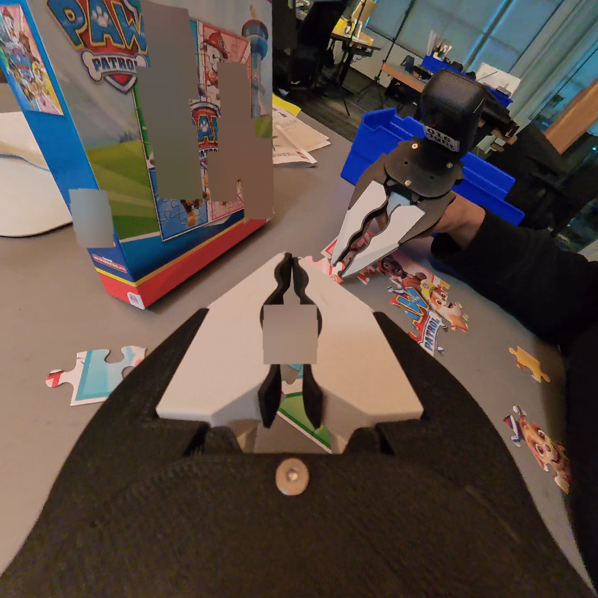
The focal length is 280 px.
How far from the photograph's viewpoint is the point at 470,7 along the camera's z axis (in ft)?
15.43

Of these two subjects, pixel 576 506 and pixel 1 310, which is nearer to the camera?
pixel 1 310

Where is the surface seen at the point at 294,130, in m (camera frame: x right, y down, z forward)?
(-0.009, -0.348, 0.559)

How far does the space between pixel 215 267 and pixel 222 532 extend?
0.24m

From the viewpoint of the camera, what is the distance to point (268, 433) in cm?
19.2

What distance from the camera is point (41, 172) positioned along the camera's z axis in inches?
9.81

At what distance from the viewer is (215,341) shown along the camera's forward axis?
0.08 metres

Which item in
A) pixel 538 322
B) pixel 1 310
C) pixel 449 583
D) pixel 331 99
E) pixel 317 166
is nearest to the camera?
pixel 449 583

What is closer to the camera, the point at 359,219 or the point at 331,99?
the point at 359,219

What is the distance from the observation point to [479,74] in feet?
6.54

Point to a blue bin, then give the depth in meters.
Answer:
(379,137), 0.427 meters

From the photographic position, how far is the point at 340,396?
70mm

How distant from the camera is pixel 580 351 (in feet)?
1.09

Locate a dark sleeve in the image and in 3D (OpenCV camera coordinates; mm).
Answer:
(523, 277), at (290, -30, 365)

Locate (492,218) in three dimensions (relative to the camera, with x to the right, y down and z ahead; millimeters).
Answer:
(241, -102, 346)

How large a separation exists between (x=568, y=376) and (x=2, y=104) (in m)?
0.71

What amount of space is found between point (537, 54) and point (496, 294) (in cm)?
705.1

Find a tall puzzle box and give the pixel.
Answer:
[179,132]

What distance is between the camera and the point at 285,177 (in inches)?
16.65

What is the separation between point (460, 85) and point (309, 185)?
0.26 metres
